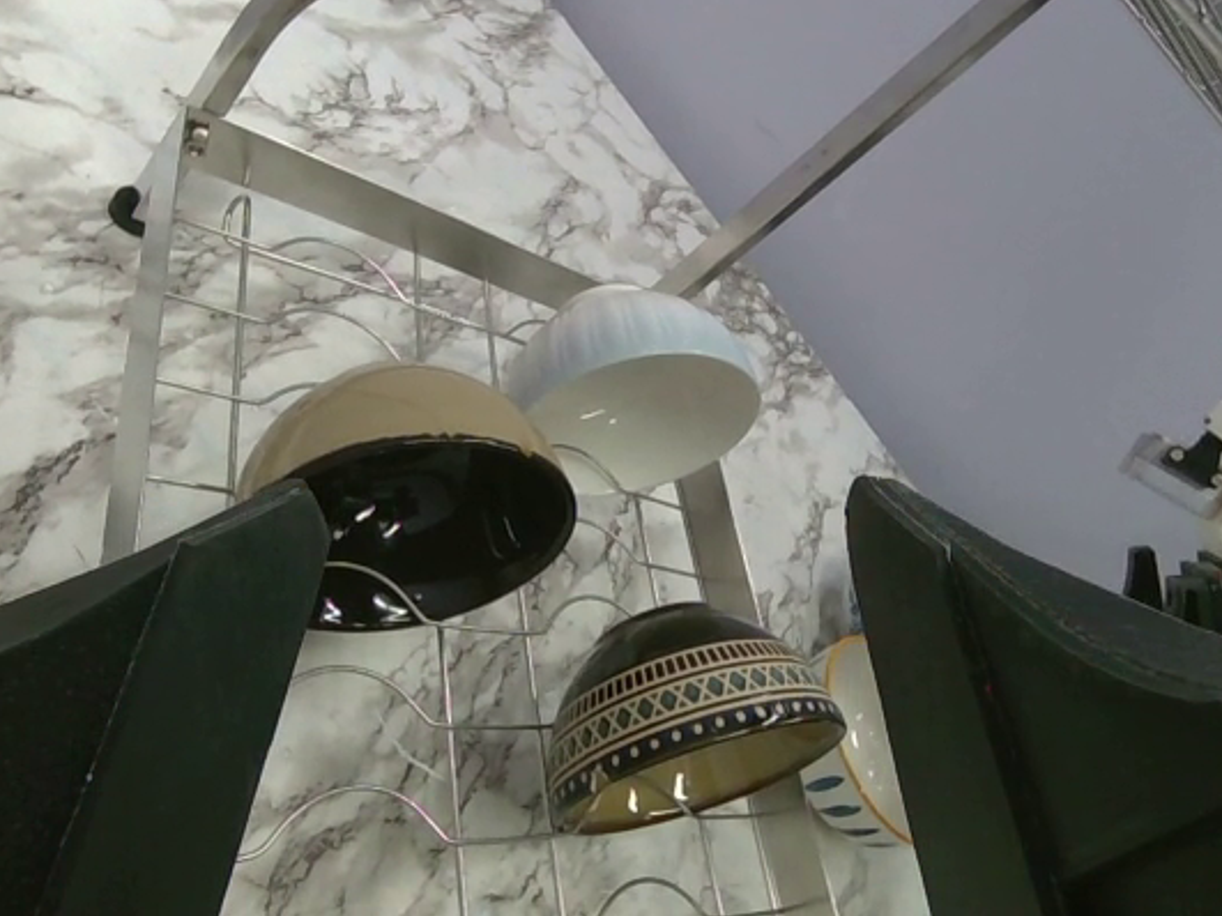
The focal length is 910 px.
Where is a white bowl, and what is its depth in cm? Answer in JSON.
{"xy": [636, 383], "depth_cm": 37.6}
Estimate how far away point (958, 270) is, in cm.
78.4
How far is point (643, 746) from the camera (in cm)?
28.9
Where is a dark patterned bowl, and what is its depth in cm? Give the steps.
Position in the image: (689, 712)
Opposite edges: (549, 753), (809, 666)
Size in the image = sqrt((809 - 549)^2 + (753 - 666)^2) = 274 px
True size ≈ 9.6 cm
Depth = focal length * true size / size in the image = 910 * 9.6 / 274 = 31.9 cm
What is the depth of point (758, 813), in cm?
46.2
